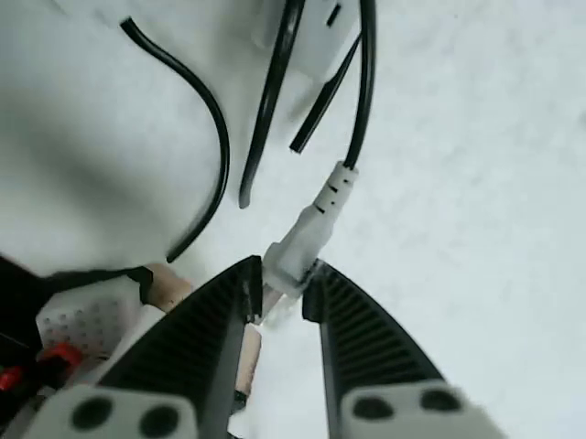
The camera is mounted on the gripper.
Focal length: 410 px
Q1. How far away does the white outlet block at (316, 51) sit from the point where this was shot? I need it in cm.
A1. Approx. 12.9 cm.

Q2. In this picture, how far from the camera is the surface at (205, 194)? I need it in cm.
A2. Approx. 18.2 cm.

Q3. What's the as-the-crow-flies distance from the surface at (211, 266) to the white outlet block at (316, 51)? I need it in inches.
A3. Approx. 4.5 in.

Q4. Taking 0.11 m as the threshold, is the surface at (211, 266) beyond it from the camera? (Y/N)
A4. Y.

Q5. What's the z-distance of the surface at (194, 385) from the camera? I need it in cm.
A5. Approx. 8.3 cm.

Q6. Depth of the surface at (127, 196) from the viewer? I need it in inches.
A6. Approx. 7.3 in.

